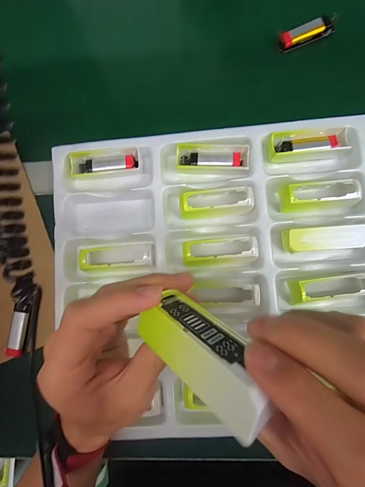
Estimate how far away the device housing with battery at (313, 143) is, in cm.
29.5
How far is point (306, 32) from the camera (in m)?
0.315
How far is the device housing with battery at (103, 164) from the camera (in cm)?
31.3
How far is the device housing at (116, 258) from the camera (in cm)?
30.1
